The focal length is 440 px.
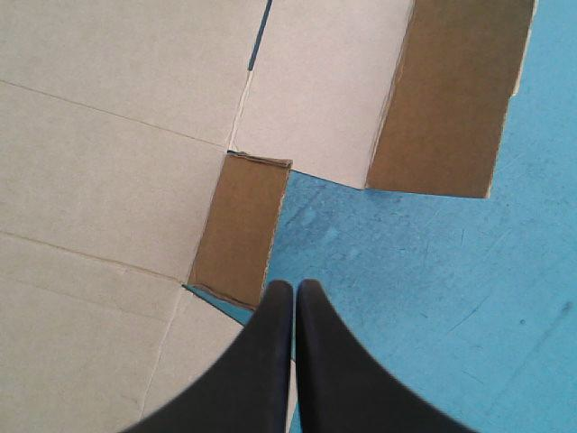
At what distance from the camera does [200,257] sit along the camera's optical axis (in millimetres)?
306

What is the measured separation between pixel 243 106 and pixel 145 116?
0.228 ft

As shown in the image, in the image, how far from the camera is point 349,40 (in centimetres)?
33.6

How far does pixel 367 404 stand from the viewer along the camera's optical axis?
66 millimetres

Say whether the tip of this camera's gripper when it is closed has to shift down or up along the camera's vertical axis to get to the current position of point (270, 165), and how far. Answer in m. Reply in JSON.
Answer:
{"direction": "up", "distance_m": 0.050}

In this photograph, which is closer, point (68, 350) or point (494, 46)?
point (494, 46)

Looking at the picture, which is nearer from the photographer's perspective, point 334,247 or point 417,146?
point 417,146

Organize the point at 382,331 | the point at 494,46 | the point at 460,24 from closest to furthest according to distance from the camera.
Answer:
the point at 494,46 < the point at 460,24 < the point at 382,331

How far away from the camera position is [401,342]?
32.3 cm

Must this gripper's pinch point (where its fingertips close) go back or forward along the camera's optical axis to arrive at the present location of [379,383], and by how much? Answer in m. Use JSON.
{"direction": "back", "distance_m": 0.049}

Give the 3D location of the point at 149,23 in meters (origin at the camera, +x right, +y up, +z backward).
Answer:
(-0.099, 0.124, -0.321)

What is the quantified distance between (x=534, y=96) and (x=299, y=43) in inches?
7.32

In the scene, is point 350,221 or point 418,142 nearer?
point 418,142

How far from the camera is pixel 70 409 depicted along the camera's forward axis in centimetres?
29.7

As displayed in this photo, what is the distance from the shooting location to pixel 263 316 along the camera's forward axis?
0.318 feet

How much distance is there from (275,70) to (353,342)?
0.27 meters

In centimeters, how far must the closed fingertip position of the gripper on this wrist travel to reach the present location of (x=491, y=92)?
18.5

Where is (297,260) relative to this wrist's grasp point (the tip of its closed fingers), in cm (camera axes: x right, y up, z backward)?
(0.6, -1.4, -19.8)

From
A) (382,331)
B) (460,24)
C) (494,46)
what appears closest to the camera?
(494,46)

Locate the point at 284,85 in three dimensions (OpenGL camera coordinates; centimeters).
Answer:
(-0.2, 8.1, -32.8)

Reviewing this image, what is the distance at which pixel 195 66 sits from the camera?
322mm

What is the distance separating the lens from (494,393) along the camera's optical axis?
12.85 inches

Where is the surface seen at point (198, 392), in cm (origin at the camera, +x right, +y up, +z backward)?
(-1.4, -3.1, -7.0)

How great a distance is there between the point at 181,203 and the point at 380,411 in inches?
10.46

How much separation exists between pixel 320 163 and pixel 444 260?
0.380 feet

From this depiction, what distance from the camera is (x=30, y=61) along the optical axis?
0.31 m

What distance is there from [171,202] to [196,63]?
10.2cm
